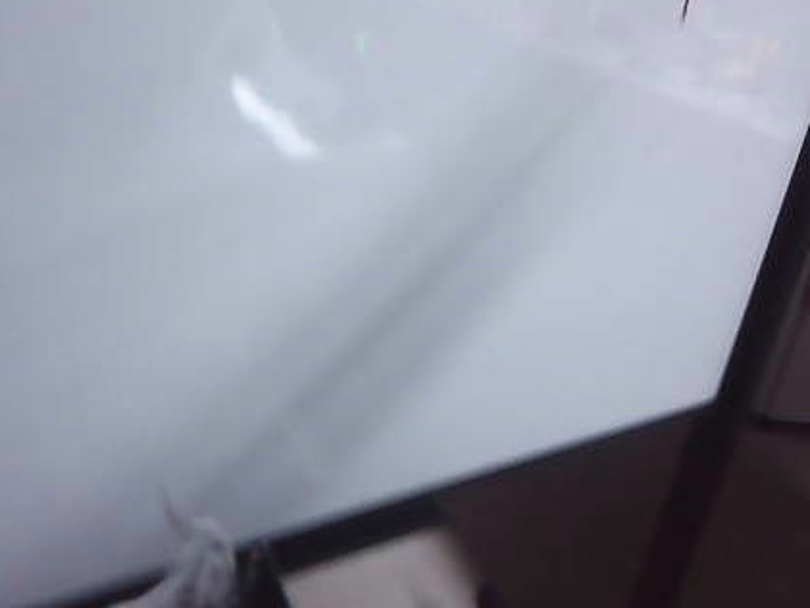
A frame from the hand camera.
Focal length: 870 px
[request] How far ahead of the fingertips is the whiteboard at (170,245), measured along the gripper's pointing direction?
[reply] 36.0 centimeters ahead.
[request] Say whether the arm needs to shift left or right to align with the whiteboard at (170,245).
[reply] Left for the whiteboard at (170,245).
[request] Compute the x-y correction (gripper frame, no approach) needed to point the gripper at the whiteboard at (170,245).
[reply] It's 7.8 centimeters left and 16.9 centimeters down.
